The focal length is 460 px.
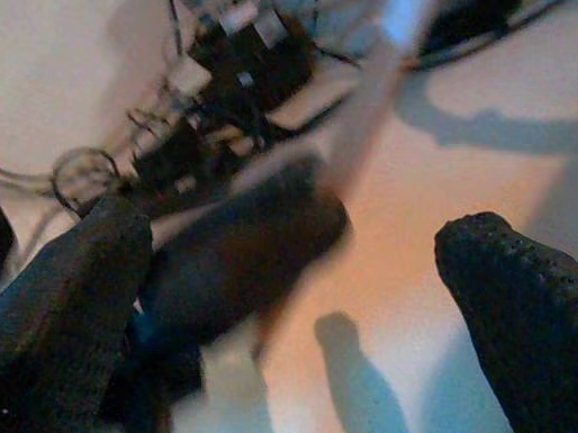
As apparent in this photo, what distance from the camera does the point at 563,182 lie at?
0.207m

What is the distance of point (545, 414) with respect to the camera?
7.1 centimetres

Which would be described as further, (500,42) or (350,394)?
(500,42)

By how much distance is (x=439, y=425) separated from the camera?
153 mm

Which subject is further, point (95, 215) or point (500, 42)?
point (500, 42)

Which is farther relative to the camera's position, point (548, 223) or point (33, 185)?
point (33, 185)

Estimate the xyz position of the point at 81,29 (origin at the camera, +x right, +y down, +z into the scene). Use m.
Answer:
(-0.306, -0.275, 0.645)

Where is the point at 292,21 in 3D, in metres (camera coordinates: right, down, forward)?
(0.005, -0.255, 0.587)

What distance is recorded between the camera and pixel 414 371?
0.173 meters

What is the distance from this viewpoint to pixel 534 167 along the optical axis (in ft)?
0.740

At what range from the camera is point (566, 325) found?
0.067 metres

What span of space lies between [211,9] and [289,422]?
2.048 ft

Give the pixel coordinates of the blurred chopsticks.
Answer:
[381, 74]

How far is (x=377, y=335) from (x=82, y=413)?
14.5 cm

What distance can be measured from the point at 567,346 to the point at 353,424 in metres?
0.119

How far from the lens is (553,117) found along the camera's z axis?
0.812 ft

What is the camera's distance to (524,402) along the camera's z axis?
0.076m
